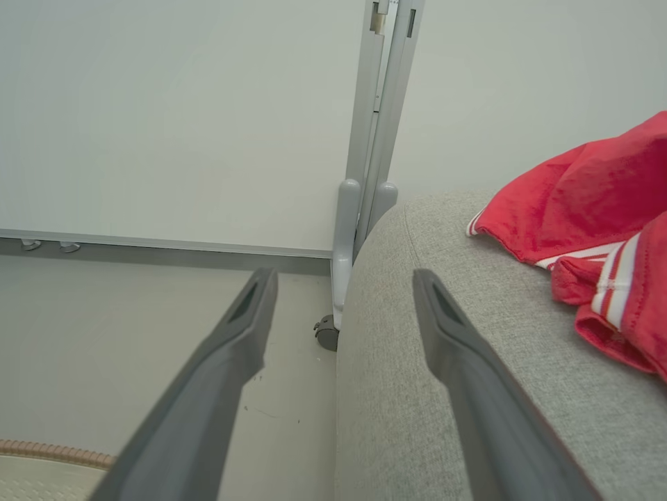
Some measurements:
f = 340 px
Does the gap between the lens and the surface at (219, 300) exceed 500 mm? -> Yes.
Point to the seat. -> (388, 403)
